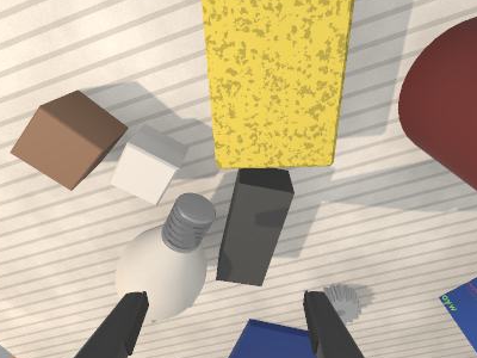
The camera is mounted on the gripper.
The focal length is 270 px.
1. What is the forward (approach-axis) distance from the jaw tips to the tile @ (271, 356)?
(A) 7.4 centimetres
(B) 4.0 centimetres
A
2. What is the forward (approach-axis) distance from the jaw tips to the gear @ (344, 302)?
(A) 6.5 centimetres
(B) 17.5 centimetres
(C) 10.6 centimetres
A
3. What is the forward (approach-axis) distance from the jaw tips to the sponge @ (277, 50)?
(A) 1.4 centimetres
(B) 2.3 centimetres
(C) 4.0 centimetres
C
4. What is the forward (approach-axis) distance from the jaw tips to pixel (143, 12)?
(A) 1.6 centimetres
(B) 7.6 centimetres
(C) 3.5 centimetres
B
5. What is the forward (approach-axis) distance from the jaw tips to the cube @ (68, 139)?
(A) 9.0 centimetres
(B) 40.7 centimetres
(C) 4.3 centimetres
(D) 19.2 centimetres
C
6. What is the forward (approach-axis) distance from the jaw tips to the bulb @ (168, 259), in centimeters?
3.3 centimetres
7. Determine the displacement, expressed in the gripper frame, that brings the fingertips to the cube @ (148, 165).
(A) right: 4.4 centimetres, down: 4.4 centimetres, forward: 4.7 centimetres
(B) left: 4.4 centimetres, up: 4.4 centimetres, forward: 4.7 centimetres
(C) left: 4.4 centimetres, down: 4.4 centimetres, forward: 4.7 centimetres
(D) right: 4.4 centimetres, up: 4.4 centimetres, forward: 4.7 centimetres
B
